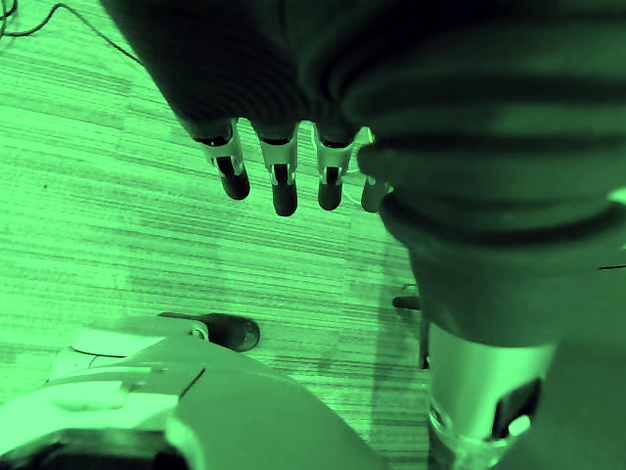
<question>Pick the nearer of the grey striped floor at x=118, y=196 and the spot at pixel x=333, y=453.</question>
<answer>spot at pixel x=333, y=453</answer>
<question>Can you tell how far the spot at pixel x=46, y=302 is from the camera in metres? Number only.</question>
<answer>0.505</answer>
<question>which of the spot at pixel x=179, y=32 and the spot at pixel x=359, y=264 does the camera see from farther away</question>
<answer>spot at pixel x=359, y=264</answer>
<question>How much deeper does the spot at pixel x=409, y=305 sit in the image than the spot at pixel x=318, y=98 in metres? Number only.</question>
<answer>0.603</answer>
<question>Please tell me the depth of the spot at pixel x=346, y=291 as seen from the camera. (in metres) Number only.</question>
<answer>0.649</answer>
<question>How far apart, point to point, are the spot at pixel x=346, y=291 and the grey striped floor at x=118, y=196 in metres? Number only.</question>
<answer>0.485</answer>
